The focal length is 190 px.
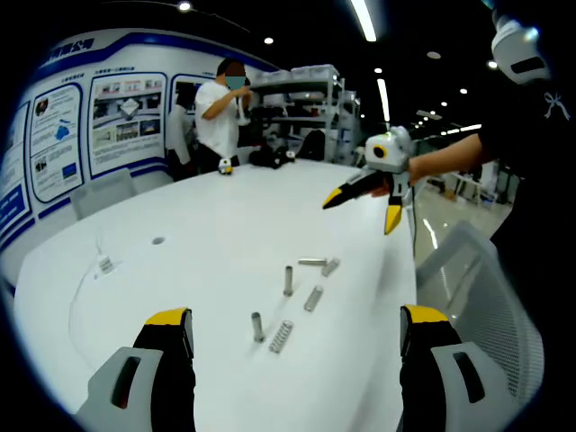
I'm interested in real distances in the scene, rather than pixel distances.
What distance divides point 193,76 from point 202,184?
1.957 m

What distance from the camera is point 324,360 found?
0.198 meters

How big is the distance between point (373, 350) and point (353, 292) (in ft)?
0.406

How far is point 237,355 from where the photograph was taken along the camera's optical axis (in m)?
0.196

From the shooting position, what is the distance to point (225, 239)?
1.482 ft

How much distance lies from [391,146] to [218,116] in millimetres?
1356

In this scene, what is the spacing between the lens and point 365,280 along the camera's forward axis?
344 mm

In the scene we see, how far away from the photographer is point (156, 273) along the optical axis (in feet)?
1.016

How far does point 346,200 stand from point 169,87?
7.868 feet

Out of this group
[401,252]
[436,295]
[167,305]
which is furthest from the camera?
[401,252]

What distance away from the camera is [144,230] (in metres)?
0.449

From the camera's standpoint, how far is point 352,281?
0.343m

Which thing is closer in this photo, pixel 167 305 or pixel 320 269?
pixel 167 305

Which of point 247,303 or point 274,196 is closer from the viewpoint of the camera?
point 247,303

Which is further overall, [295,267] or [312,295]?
[295,267]

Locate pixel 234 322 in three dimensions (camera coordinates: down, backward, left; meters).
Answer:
(0.153, -0.245, 0.088)

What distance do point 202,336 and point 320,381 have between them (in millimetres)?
171

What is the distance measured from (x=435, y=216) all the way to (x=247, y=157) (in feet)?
10.250

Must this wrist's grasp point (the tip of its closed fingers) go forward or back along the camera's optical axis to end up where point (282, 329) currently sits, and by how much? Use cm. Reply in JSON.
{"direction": "forward", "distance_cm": 11.9}

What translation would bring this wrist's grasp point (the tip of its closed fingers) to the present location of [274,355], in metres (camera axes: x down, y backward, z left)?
(0.118, -0.088, 0.029)

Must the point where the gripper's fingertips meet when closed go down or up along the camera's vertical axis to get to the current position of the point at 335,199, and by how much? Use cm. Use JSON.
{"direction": "up", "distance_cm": 9.7}

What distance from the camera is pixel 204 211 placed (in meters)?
0.605

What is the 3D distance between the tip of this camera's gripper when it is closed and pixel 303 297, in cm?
20.2

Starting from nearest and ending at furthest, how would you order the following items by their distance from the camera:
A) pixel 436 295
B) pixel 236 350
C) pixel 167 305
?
1. pixel 236 350
2. pixel 167 305
3. pixel 436 295

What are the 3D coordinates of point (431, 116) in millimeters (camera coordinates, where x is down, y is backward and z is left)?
(-3100, -3958, -4132)

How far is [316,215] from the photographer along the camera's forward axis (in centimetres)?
61.4

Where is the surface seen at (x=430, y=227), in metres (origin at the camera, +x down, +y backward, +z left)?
(0.106, -2.298, -2.032)
